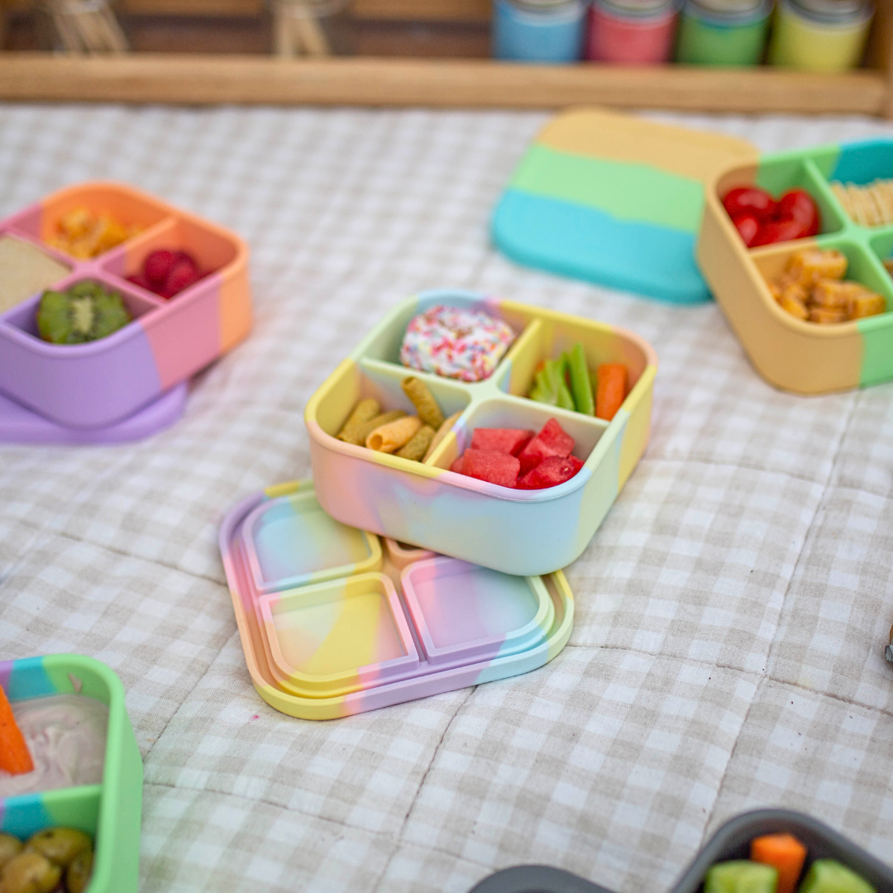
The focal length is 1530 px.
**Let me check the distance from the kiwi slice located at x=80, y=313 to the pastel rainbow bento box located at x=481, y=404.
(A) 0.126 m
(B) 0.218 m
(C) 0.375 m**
B

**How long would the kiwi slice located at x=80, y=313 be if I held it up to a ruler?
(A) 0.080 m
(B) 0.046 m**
B

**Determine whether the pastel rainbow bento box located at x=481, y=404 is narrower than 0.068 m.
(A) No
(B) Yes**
A

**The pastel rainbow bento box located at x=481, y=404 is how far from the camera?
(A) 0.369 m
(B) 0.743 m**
B

